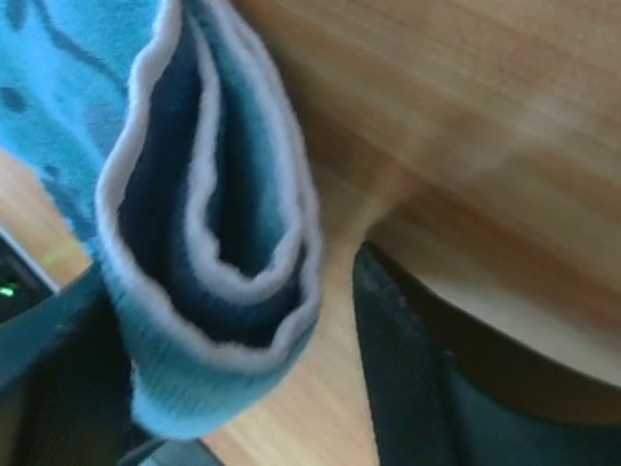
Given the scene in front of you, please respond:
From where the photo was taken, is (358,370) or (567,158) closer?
(567,158)

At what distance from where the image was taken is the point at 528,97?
0.10 metres

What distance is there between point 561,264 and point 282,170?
0.154 ft

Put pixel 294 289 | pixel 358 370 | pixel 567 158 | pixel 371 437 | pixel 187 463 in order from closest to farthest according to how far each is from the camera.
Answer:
pixel 567 158
pixel 294 289
pixel 358 370
pixel 371 437
pixel 187 463

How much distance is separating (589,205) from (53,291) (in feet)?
1.34

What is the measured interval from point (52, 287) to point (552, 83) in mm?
411

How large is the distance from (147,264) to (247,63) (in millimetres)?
39

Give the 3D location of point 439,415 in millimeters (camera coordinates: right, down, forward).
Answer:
(14, 20, 84)

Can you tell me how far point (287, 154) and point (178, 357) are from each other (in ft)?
0.13

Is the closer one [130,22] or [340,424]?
[130,22]

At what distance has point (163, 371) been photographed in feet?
0.38

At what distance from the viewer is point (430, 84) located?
11.0 centimetres

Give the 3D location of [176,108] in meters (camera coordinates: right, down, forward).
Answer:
(-0.023, -0.021, 0.118)

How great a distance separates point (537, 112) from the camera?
0.326 feet

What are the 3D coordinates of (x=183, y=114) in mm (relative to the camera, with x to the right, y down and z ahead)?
(-22, -20, 119)

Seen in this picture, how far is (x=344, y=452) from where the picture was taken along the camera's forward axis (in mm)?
233

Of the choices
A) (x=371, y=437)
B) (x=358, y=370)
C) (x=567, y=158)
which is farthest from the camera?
(x=371, y=437)

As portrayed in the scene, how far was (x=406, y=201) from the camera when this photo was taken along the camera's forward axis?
0.13 metres

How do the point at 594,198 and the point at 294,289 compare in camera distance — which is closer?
the point at 594,198

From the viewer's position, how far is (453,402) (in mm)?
78

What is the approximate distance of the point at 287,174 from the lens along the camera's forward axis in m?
0.12

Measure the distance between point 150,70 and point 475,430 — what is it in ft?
0.25

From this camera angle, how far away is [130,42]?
14.0 centimetres
